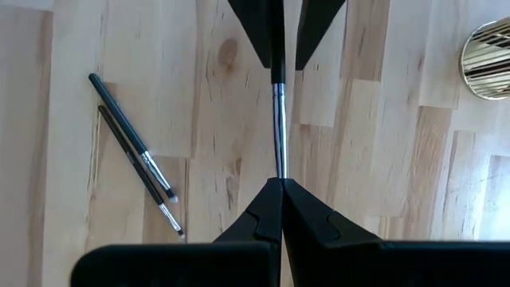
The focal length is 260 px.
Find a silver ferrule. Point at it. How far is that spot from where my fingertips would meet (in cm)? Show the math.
Where the fingertips would meet: at (284, 187), depth ≈ 10.9 cm
Silver ferrule: at (146, 155), depth ≈ 23.9 cm
Forward = object depth − fingertip depth = 23.9 − 10.9 = 13.0 cm
Right of the fingertips ≈ -11.6 cm
Down from the fingertips ≈ -0.7 cm
Straight-line distance = √(forward² + right² + down²) = √(13.0² + (-11.6)² + (-0.7)²) = 17.4 cm
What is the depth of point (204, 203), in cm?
25.0
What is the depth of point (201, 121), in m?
0.245
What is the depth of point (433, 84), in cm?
26.4
